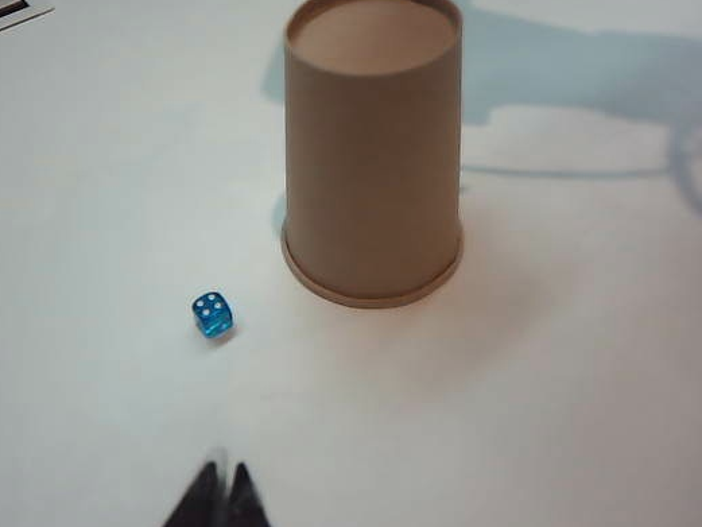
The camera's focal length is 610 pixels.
A vertical line sweeps across the photo from left to right. Which does it reach last, the tan paper cup near x=373, y=49 or the blue die near x=212, y=312?
Answer: the tan paper cup
Is the x-value of the blue die near x=212, y=312 larger than that of the tan paper cup near x=373, y=49 in the image?
Answer: no
If objects were handed over in order from the top of the image to the bottom, which of the tan paper cup near x=373, y=49 or the blue die near x=212, y=312 would be handed over first?
Answer: the tan paper cup
